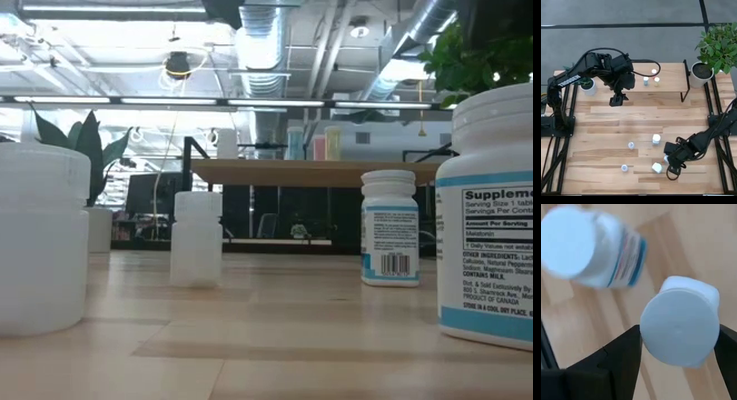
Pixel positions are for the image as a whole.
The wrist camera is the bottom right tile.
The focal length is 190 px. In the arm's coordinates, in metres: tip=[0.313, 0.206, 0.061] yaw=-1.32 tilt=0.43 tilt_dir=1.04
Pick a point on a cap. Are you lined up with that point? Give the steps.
Cap: pixel (646, 339)
Spot straight below the gripper: (679, 333)
Error right in the image ≈ -0.012 m
Error up in the image ≈ 0.001 m
Image right, in the arm's axes = (cos(yaw), sin(yaw)) = (cos(-1.32), sin(-1.32)) = (0.248, -0.969)
Image up, in the arm's axes = (-sin(yaw), cos(yaw)) = (0.969, 0.248)
Move = error right · image right + error up · image up = -0.012 · (0.248, -0.969) + 0.001 · (0.969, 0.248) = (-0.002, 0.012) m
Target = tip + move = (0.313, 0.206) + (-0.002, 0.012) = (0.311, 0.218) m
Distance to move = √((-0.002)² + 0.012²) = 0.012 m
Lined up (within 0.02 m)? 0.012 < 0.02, so yes
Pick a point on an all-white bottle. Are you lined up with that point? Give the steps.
All-white bottle: pixel (679, 328)
Spot straight below the gripper: (679, 333)
Error right in the image ≈ 0.004 m
Error up in the image ≈ 0.007 m
Image right, in the arm's axes = (cos(yaw), sin(yaw)) = (cos(-1.32), sin(-1.32)) = (0.248, -0.969)
Image up, in the arm's axes = (-sin(yaw), cos(yaw)) = (0.969, 0.248)
Move = error right · image right + error up · image up = 0.004 · (0.248, -0.969) + 0.007 · (0.969, 0.248) = (0.008, -0.002) m
Target = tip + move = (0.313, 0.206) + (0.008, -0.002) = (0.321, 0.204) m
Distance to move = √(0.008² + (-0.002)²) = 0.008 m
Lined up (within 0.02 m)? 0.008 < 0.02, so yes
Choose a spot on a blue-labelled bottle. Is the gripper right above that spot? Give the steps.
Blue-labelled bottle: pixel (583, 248)
Spot straight below the gripper: (679, 333)
Error right in the image ≈ -0.048 m
Error up in the image ≈ 0.049 m
Image right, in the arm's axes = (cos(yaw), sin(yaw)) = (cos(-1.32), sin(-1.32)) = (0.248, -0.969)
Image up, in the arm's axes = (-sin(yaw), cos(yaw)) = (0.969, 0.248)
Move = error right · image right + error up · image up = -0.048 · (0.248, -0.969) + 0.049 · (0.969, 0.248) = (0.036, 0.059) m
Target = tip + move = (0.313, 0.206) + (0.036, 0.059) = (0.349, 0.265) m
Distance to move = √(0.036² + 0.059²) = 0.069 m
Lined up (within 0.02 m)? 0.069 ≥ 0.02, so no
